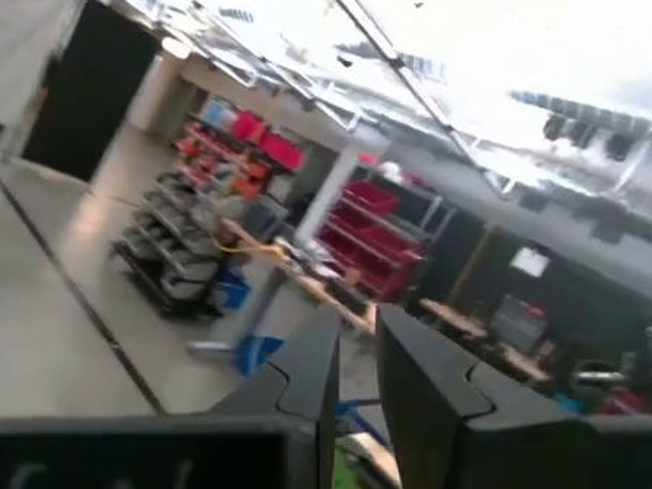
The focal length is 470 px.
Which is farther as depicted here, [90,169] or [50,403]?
[90,169]

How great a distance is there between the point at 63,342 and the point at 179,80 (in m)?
4.200

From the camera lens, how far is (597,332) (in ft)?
13.470

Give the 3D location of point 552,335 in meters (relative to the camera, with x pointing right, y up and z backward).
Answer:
(2.037, -0.821, -4.270)

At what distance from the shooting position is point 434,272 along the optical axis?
4.993 metres

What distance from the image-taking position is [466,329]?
424.6 centimetres

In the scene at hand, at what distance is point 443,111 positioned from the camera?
5026mm

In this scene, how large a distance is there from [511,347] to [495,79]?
2482mm

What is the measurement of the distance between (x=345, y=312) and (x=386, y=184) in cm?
336.6

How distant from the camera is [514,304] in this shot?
4511mm

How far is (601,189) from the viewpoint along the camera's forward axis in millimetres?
4383

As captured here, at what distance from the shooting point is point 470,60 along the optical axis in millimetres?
4345

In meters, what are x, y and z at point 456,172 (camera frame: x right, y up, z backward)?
(1.420, 0.787, -5.185)

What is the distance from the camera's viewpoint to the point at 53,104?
429.5cm

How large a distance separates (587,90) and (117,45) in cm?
425.1

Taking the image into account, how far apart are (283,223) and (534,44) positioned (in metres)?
2.561

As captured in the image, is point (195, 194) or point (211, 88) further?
point (211, 88)

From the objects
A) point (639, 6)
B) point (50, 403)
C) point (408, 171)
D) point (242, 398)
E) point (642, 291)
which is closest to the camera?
point (242, 398)

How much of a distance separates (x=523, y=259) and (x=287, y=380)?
4943 millimetres

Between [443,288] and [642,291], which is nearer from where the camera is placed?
[642,291]

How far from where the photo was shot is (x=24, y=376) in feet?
6.044

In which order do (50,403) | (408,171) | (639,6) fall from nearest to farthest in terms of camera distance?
(50,403), (639,6), (408,171)

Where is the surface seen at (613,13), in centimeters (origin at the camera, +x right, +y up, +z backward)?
(185.3, 148.8, -305.4)
